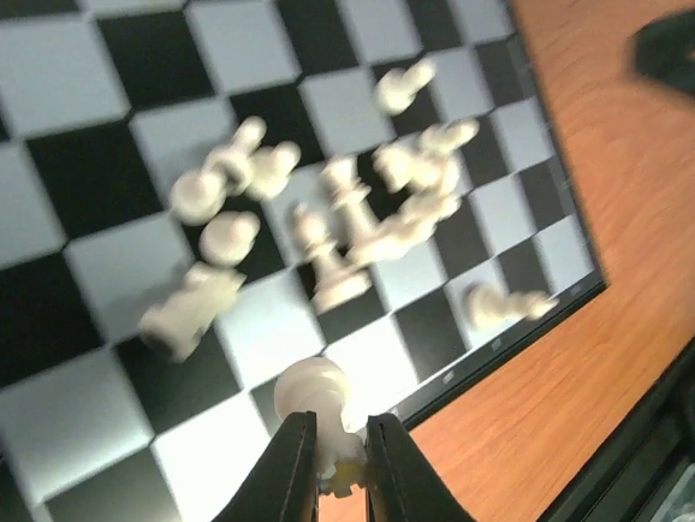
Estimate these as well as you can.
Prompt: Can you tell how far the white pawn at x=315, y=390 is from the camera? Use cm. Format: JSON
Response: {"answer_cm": 10.4}

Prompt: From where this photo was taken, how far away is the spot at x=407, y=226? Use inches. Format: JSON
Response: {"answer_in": 7.0}

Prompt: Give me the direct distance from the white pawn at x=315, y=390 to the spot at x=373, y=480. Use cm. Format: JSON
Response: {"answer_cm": 3.1}

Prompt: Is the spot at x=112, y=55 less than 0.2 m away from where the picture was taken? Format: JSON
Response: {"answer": true}

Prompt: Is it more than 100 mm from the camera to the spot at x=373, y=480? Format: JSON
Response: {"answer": false}

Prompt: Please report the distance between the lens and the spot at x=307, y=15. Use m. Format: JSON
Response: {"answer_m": 0.181}

